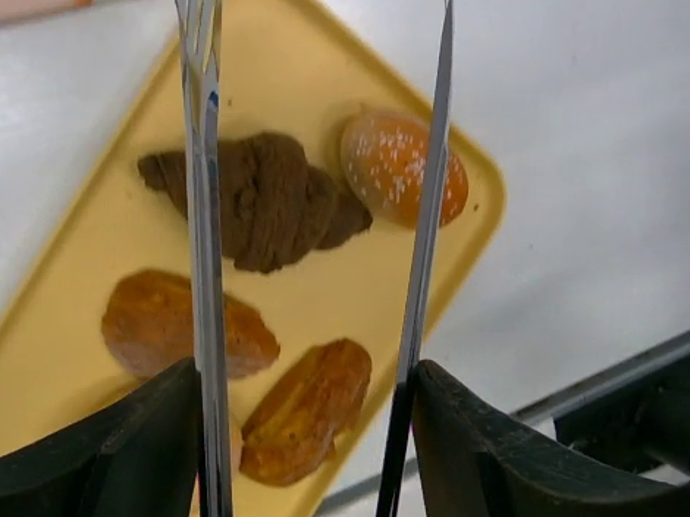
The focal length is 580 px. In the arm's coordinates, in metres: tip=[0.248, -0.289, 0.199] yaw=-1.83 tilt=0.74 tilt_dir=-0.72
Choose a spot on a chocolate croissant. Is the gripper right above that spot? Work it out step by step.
Chocolate croissant: pixel (262, 199)
Where the gripper would land: (199, 260)
Gap right in the picture ≈ 0.025 m
Gap up in the picture ≈ 0.034 m
Picture right, in the arm's axes = (cos(yaw), sin(yaw)) = (cos(-1.83), sin(-1.83)) = (-0.256, -0.967)
Picture up, in the arm's axes = (-sin(yaw), cos(yaw)) = (0.967, -0.256)
Move = gap right × picture right + gap up × picture up = 0.025 × (-0.256, -0.967) + 0.034 × (0.967, -0.256) = (0.026, -0.033) m
New position = tip + move = (0.248, -0.289) + (0.026, -0.033) = (0.274, -0.322) m
Length of the move = √(0.026² + (-0.033)²) = 0.042 m
Lined up (within 0.02 m)? 0.042 ≥ 0.02, so no
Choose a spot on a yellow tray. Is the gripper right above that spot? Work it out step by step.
Yellow tray: pixel (50, 340)
Where the gripper would land: (199, 260)
Gap right in the picture ≈ -0.079 m
Gap up in the picture ≈ -0.038 m
Picture right, in the arm's axes = (cos(yaw), sin(yaw)) = (cos(-1.83), sin(-1.83)) = (-0.256, -0.967)
Picture up, in the arm's axes = (-sin(yaw), cos(yaw)) = (0.967, -0.256)
Move = gap right × picture right + gap up × picture up = -0.079 × (-0.256, -0.967) + (-0.038) × (0.967, -0.256) = (-0.017, 0.086) m
New position = tip + move = (0.248, -0.289) + (-0.017, 0.086) = (0.231, -0.203) m
Length of the move = √((-0.017)² + 0.086²) = 0.088 m
Lined up (within 0.02 m)? 0.088 ≥ 0.02, so no
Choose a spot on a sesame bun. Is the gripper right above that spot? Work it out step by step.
Sesame bun: pixel (401, 165)
Where the gripper would land: (199, 260)
Gap right in the picture ≈ 0.100 m
Gap up in the picture ≈ 0.048 m
Picture right, in the arm's axes = (cos(yaw), sin(yaw)) = (cos(-1.83), sin(-1.83)) = (-0.256, -0.967)
Picture up, in the arm's axes = (-sin(yaw), cos(yaw)) = (0.967, -0.256)
Move = gap right × picture right + gap up × picture up = 0.100 × (-0.256, -0.967) + 0.048 × (0.967, -0.256) = (0.021, -0.109) m
New position = tip + move = (0.248, -0.289) + (0.021, -0.109) = (0.269, -0.398) m
Length of the move = √(0.021² + (-0.109)²) = 0.111 m
Lined up (within 0.02 m)? 0.111 ≥ 0.02, so no
